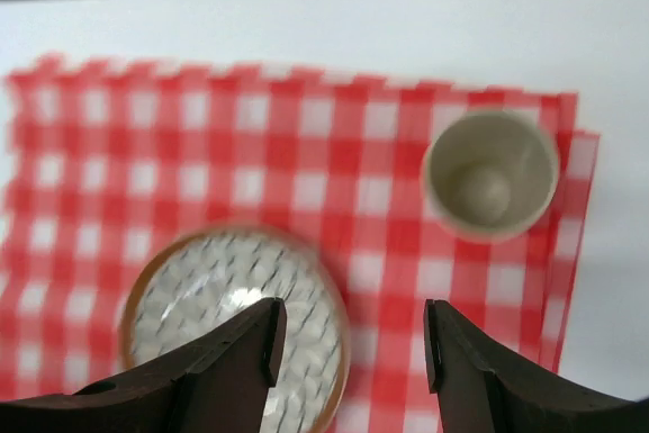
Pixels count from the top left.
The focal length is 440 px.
### How far in front of the tool tip does the beige cup at x=490, y=188 sit along the tool axis, ignoring sideways offset? I need it in millimetres. Roughly is fine.
190

### Tell me which way, left or right, the TCP should go for the beige cup at x=490, y=188.
right

